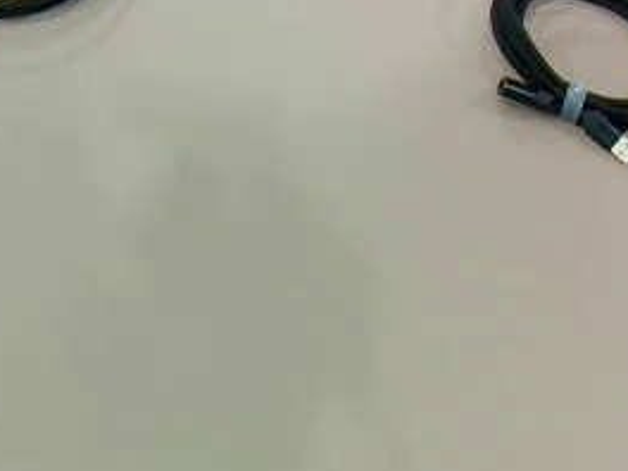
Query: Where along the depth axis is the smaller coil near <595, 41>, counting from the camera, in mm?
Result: 530 millimetres
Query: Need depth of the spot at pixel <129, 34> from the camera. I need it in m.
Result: 0.510 metres
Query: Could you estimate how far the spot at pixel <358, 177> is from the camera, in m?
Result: 0.466 metres
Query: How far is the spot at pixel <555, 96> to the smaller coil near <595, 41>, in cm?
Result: 7.5 centimetres
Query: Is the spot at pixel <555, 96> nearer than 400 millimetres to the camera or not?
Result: no
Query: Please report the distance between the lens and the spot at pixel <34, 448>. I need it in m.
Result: 0.383 metres
